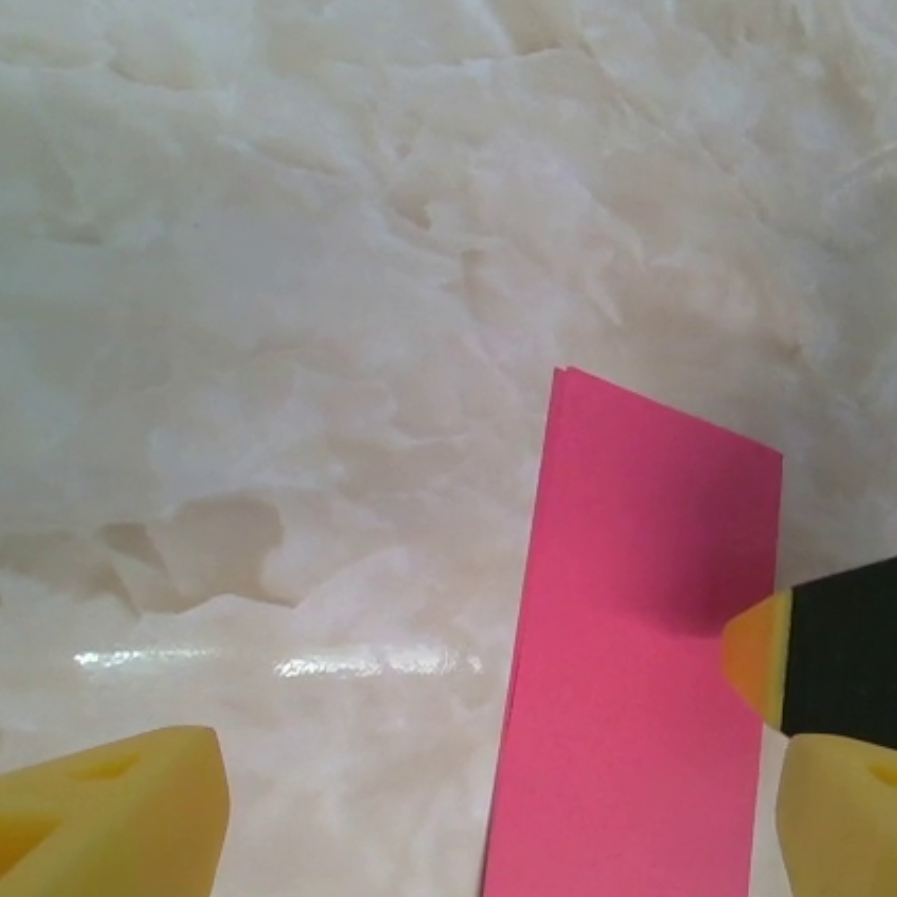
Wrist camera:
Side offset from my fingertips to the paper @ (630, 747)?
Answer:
The lateral move that lines the hand up with the paper is 3.7 centimeters to the right.
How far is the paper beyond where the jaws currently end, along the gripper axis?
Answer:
The forward offset of the paper from the gripper's fingertips along the gripper's axis is 11.3 centimeters.
